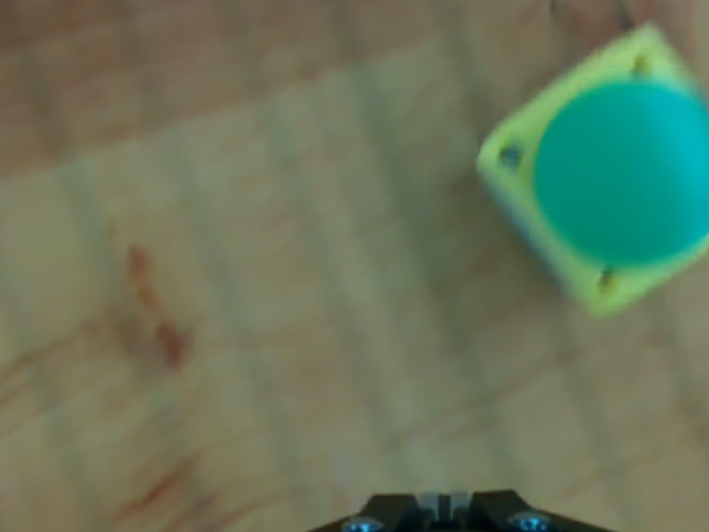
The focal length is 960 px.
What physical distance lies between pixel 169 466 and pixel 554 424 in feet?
0.51

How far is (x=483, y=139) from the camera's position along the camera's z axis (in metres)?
0.38

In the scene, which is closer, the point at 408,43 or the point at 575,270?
the point at 575,270

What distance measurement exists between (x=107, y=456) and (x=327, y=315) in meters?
0.10

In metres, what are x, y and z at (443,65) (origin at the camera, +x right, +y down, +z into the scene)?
(0.035, -0.079, 0.378)

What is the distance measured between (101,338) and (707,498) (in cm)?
25.2

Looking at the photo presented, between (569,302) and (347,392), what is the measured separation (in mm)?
96

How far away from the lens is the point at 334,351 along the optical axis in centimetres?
38.8

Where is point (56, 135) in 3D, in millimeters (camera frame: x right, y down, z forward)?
(-116, -51, 392)

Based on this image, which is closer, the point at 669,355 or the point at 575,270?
the point at 575,270

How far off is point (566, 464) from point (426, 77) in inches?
6.49

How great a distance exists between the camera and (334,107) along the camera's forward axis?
38.2 cm

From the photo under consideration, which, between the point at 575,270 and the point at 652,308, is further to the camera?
the point at 652,308

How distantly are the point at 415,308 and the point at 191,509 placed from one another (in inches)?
4.75

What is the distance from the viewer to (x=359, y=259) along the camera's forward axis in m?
0.39

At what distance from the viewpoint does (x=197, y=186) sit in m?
0.39

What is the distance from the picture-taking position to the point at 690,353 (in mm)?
377

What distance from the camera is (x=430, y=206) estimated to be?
38.2 cm

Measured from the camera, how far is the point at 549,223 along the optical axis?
29.3 centimetres

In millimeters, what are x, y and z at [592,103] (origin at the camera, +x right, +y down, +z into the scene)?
(73, -50, 289)

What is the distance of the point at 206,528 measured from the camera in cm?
39.7
